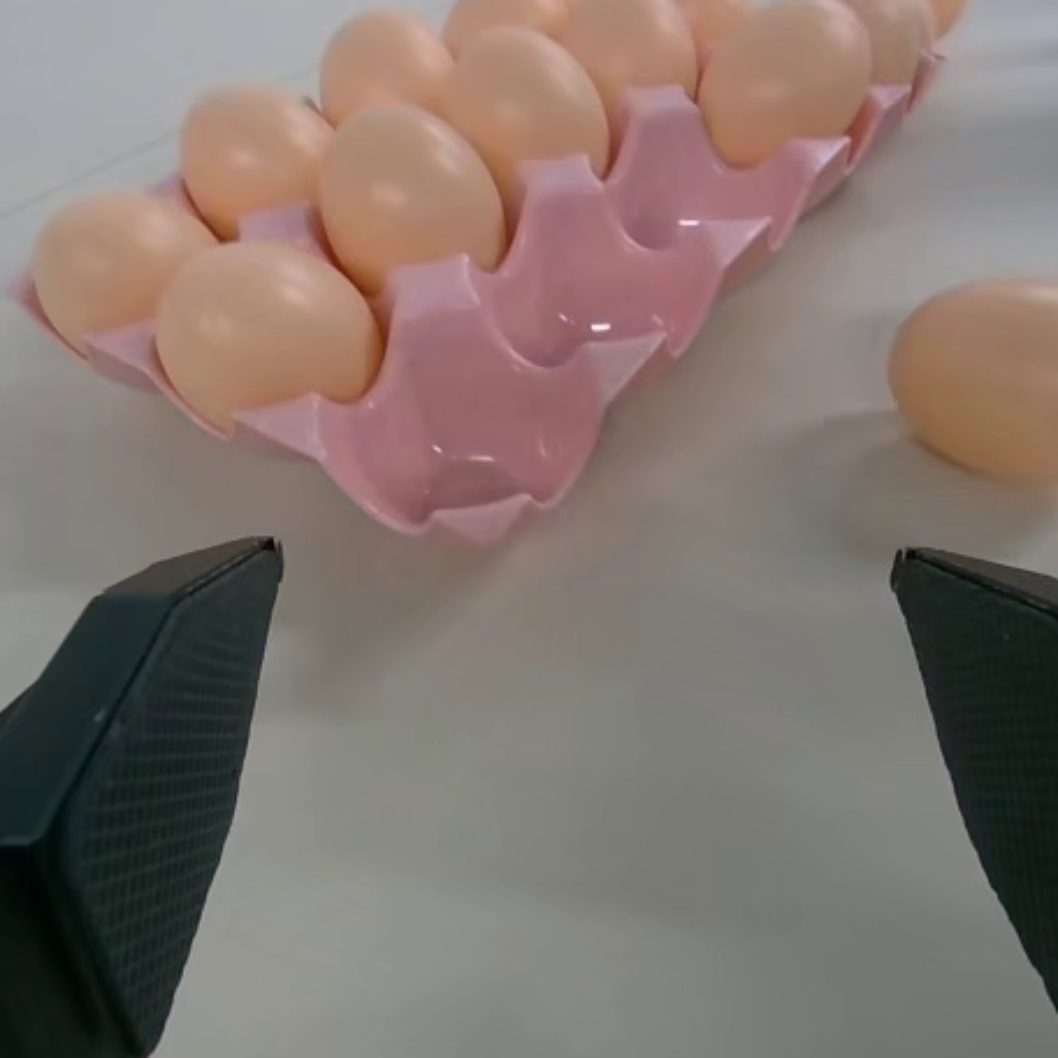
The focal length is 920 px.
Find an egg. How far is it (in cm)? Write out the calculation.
Position in the image: (1028, 379)
Edges: (1027, 279), (1027, 481)
Size in pixels = 481 - 279 = 202 px
Real size: about 3.6 cm
Distance from the camera = focal length * real size / size in pixels = 920 * 3.6 / 202 = 16.4 cm
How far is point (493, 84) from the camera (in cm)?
19.9
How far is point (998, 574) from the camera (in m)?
0.09
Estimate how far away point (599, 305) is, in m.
0.19
